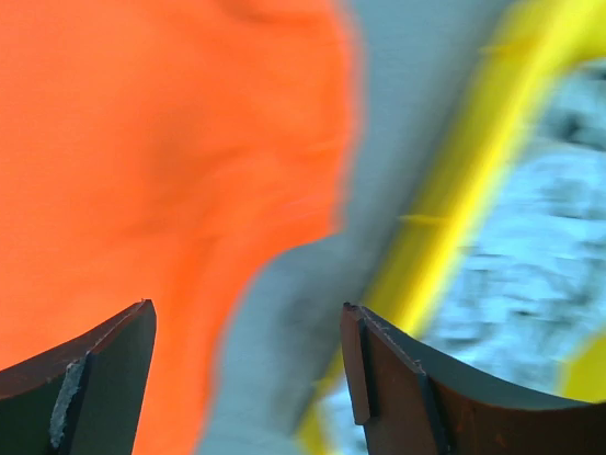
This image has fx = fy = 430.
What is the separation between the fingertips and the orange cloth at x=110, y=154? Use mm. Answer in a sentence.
The straight-line distance between the gripper tips and the orange cloth is 135 millimeters.
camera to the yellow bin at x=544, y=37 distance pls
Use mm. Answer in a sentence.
Along the camera's viewing axis, the yellow bin is 237 millimeters out.
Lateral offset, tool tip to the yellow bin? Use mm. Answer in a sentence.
The arm's lateral step to align the jaws with the yellow bin is 162 millimeters right.
